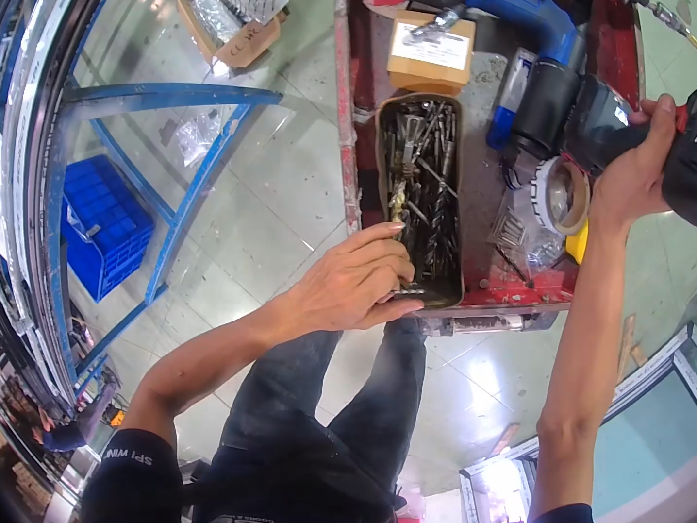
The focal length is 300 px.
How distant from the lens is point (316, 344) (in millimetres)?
589

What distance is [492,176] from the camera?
1.024 feet

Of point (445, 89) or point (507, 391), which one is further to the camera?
point (507, 391)

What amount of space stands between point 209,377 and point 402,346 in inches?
17.15

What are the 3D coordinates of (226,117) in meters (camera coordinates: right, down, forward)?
(-0.466, -0.511, 0.936)

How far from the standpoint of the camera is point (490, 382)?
1.330 metres

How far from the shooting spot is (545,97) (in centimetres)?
21.8

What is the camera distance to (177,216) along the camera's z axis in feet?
3.159

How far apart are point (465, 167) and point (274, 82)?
32.24 inches

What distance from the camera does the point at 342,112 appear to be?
0.259 metres

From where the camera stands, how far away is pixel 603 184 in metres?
0.164

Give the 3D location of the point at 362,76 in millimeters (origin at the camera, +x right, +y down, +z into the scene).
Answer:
(9, -205, 288)

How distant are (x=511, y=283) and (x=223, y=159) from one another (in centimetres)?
104.1

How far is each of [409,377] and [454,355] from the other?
31.66 inches

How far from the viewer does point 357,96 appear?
11.81 inches

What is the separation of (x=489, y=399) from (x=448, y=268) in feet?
4.600

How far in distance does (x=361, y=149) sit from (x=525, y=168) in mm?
201

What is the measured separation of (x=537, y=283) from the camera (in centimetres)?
35.8

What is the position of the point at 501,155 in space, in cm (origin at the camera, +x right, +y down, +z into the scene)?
(17.5, -12.4, 29.7)
